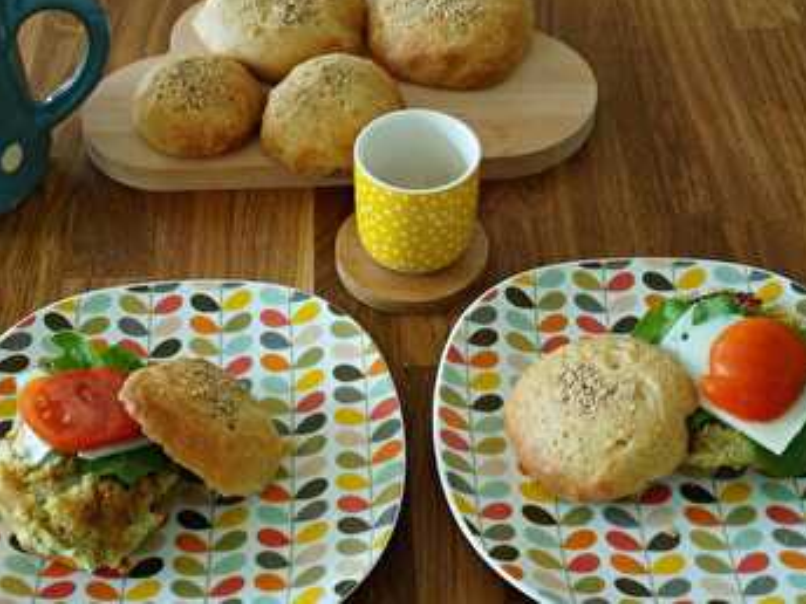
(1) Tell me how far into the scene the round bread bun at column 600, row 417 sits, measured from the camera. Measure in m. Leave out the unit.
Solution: 0.824
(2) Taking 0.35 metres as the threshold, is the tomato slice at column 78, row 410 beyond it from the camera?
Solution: yep
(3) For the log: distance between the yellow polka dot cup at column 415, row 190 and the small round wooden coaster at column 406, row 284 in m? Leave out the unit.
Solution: 0.058
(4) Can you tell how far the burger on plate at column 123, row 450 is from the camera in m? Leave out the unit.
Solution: 0.815
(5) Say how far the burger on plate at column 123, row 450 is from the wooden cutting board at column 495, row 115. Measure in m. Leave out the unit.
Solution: 0.323
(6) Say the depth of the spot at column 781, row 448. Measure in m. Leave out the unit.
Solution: 0.818
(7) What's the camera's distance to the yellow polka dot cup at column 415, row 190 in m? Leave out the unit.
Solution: 0.903
